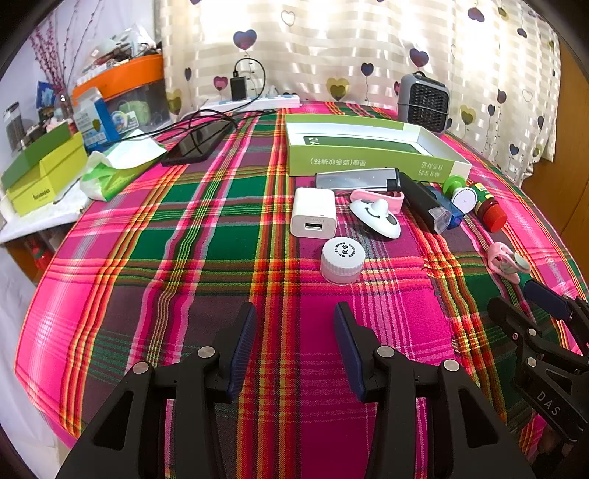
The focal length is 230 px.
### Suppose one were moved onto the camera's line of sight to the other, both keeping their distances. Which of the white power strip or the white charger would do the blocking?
the white charger

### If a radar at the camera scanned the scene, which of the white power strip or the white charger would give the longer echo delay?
the white power strip

